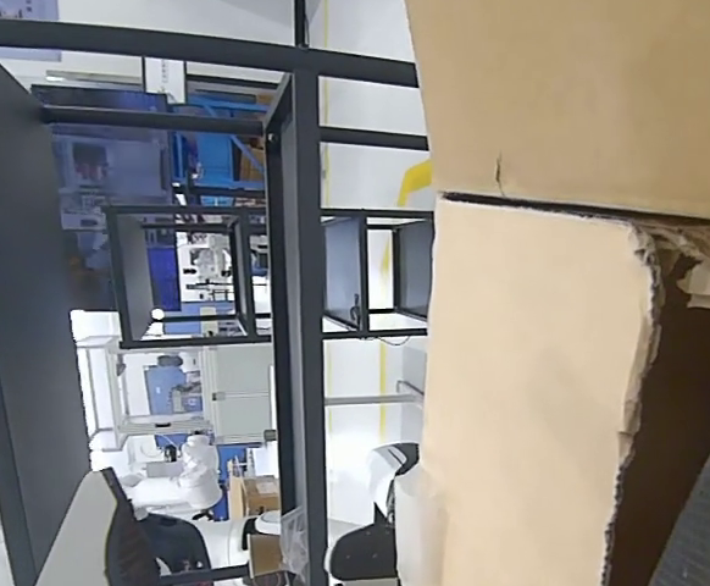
How far does the camera sit from the point at (584,332), in centimeters? No need to be exact.
~13 cm
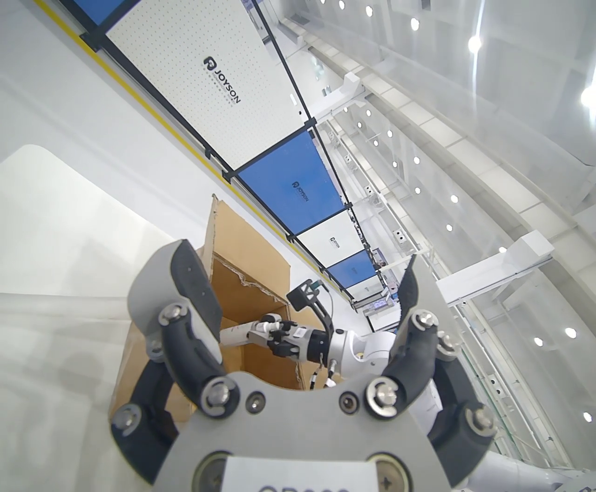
How far does the camera sit from the point at (467,123), in centimeters? No need to be exact.
~478 cm
